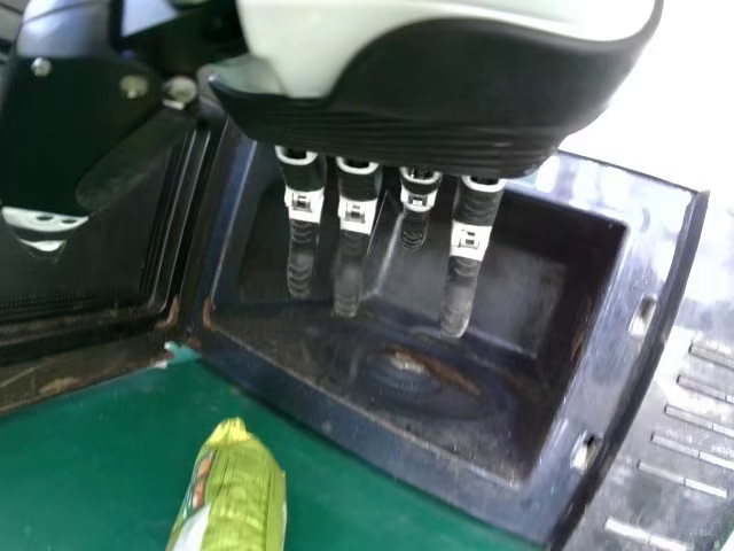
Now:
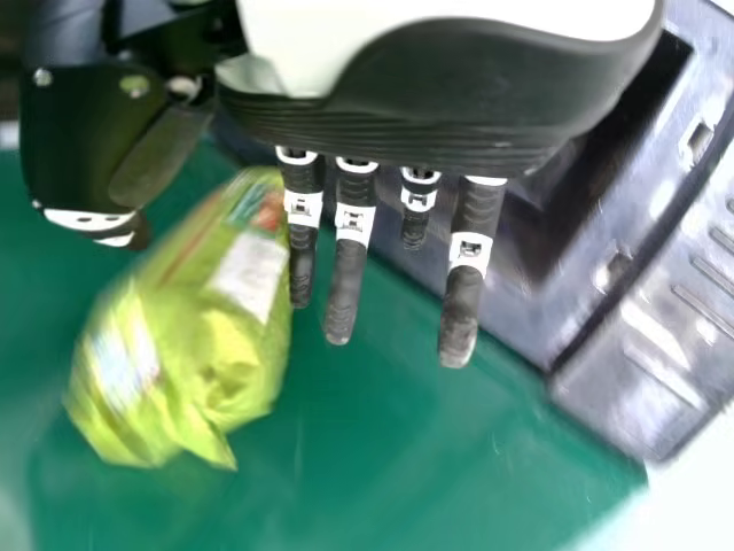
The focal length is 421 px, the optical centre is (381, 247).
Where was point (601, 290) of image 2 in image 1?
[580, 471]
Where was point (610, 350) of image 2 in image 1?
[595, 525]
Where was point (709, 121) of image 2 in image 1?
[653, 293]
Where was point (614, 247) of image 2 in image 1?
[585, 431]
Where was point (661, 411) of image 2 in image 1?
out of view
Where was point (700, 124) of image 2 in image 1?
[645, 299]
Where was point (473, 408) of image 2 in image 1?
out of view
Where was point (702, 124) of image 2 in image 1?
[647, 298]
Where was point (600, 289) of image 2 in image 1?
[578, 470]
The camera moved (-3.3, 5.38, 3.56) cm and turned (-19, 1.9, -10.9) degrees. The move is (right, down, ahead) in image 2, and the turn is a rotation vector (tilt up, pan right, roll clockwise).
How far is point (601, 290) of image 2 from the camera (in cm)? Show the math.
In image 1: (580, 471)
Lens distortion: too large to triangulate
Depth by eye ≈ 22.5 cm
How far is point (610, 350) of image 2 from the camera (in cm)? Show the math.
In image 1: (595, 525)
Lens distortion: too large to triangulate
Depth by eye ≈ 20.1 cm
